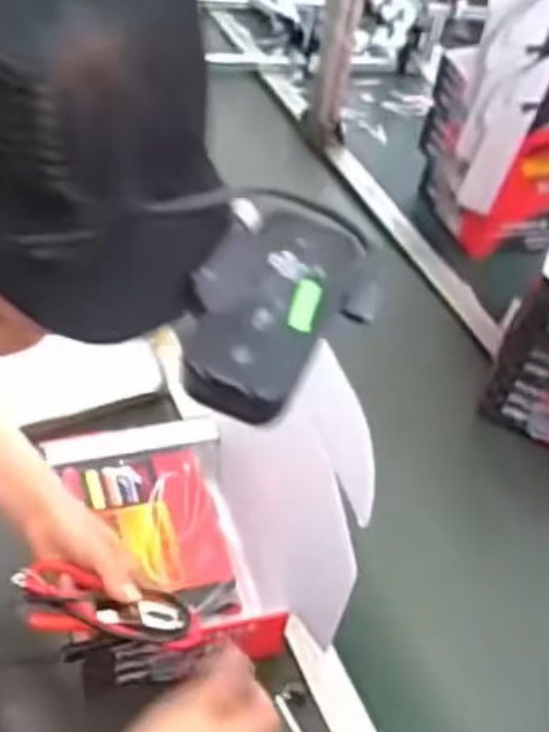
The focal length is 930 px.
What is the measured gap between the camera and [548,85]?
4.142 feet

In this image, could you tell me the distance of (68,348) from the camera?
1.084m

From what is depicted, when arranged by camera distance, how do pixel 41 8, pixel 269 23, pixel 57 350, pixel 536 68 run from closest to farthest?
pixel 41 8, pixel 57 350, pixel 536 68, pixel 269 23

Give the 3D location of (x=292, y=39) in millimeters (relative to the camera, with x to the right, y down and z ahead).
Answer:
(31, -627, 1854)

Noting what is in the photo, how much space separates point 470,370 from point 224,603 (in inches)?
21.63

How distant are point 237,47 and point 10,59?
5.701ft

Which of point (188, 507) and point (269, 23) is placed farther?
point (269, 23)

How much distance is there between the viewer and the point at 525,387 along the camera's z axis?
114.4 centimetres

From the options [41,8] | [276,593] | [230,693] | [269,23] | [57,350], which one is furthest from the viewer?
[269,23]

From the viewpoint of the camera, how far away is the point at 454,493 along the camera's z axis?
3.305ft

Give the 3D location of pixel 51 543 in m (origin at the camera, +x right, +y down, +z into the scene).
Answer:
(-0.178, 0.142, 0.724)

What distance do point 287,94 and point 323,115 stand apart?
0.238 m

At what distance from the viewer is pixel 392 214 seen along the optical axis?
1513 mm

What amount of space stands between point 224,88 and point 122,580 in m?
1.239

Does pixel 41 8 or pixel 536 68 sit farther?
pixel 536 68

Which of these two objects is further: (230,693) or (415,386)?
(415,386)

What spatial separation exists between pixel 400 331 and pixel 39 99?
37.68 inches

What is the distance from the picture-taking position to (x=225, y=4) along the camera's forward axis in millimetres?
1960

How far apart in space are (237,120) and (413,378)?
653 millimetres

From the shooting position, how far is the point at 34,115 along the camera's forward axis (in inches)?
12.33

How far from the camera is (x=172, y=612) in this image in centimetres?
69.4

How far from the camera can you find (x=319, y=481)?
0.750m

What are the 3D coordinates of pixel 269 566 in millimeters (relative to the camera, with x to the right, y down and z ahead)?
(-5, 196, 902)
